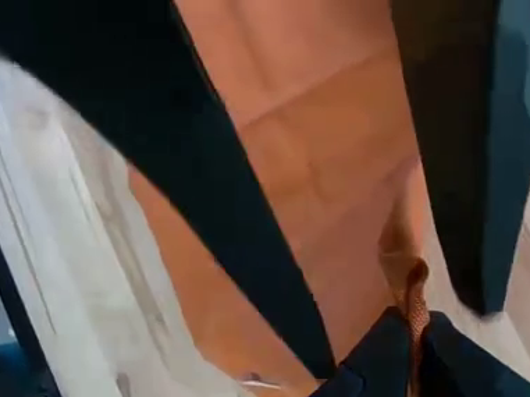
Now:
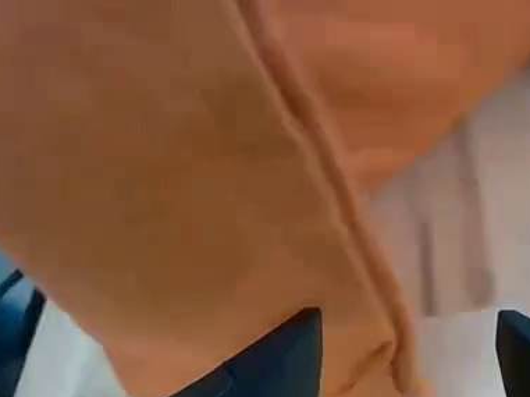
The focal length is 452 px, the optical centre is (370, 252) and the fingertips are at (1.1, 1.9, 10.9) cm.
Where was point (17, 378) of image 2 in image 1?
[51, 382]
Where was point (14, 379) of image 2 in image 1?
[51, 384]
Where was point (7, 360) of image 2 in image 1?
[34, 375]
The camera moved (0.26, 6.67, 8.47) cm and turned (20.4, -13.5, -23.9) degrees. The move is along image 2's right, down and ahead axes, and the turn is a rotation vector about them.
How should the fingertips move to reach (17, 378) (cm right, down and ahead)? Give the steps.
Match in image 1: (51, 382)
Lens distortion: small
With the camera's turn undone = (51, 382) rotated by (-20.4, 13.5, 23.9) degrees = (107, 418)
Disparity in x = 107 - 17 = 90 px
Pixels from centre = 107 - 370 = -263 px
Depth = (focal length * move right - pixels from centre * move ahead) / disparity = (452 * 0.26 - (-263) * 8.47) / 90 = (117.52 - (-2227.61)) / 90 = 2345.13 / 90 = 26.1 cm
Right of the camera ~ -20.7 cm
Down from the camera ~ 7.3 cm
From the fingertips = (right, down, depth) - fingertips = (-20.7, 7.3, 26.1) - (1.1, 1.9, 10.9) = (-21.8, 5.4, 15.2) cm
Between the fingers? no
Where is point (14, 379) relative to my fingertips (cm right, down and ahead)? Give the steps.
Match in image 1: (51, 384)
Lens distortion: small
With the camera's turn undone = (51, 384) rotated by (-20.4, 13.5, 23.9) degrees = (106, 420)
Disparity in x = 106 - 14 = 92 px
Pixels from centre = 106 - 370 = -264 px
Depth = (focal length * move right - pixels from centre * move ahead) / disparity = (452 * 0.26 - (-264) * 8.47) / 92 = (117.52 - (-2236.08)) / 92 = 2353.6 / 92 = 25.6 cm
Right of the camera ~ -20.4 cm
Down from the camera ~ 7.3 cm
From the fingertips = (right, down, depth) - fingertips = (-20.4, 7.3, 25.6) - (1.1, 1.9, 10.9) = (-21.5, 5.4, 14.7) cm
Between the fingers? no
